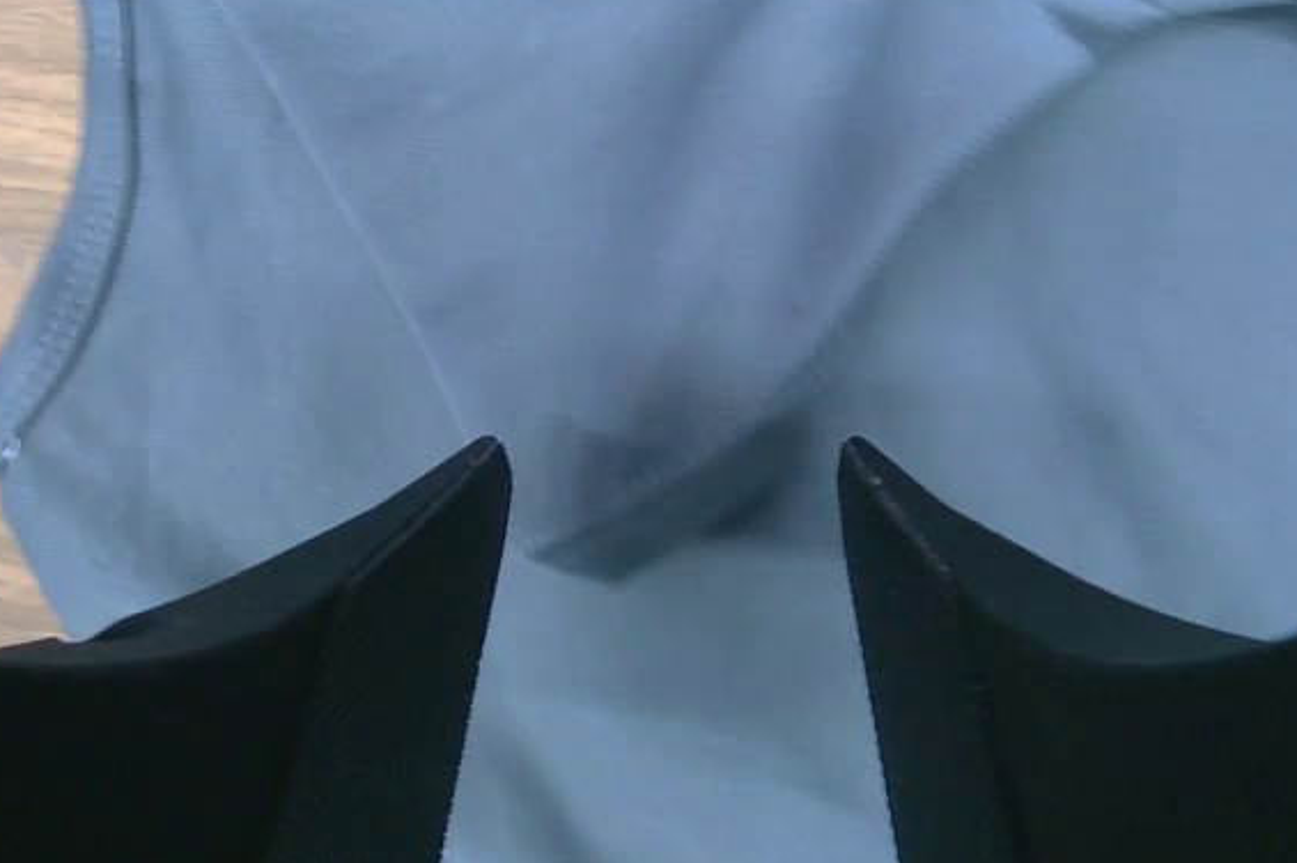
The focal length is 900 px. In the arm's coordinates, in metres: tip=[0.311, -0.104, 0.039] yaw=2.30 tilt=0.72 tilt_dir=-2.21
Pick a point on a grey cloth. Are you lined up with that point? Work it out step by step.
Grey cloth: pixel (671, 141)
Spot straight below the gripper: (697, 421)
Offset right in the image ≈ -0.004 m
Offset up in the image ≈ 0.053 m
Image right, in the arm's axes = (cos(yaw), sin(yaw)) = (cos(2.30), sin(2.30)) = (-0.666, 0.746)
Image up, in the arm's axes = (-sin(yaw), cos(yaw)) = (-0.746, -0.666)
Move = offset right * image right + offset up * image up = -0.004 * (-0.666, 0.746) + 0.053 * (-0.746, -0.666) = (-0.037, -0.038) m
Goal = tip + move = (0.311, -0.104) + (-0.037, -0.038) = (0.274, -0.142) m
Length of the move = sqrt((-0.037)^2 + (-0.038)^2) = 0.053 m
Lined up (within 0.02 m)? 0.053 >= 0.02, so no
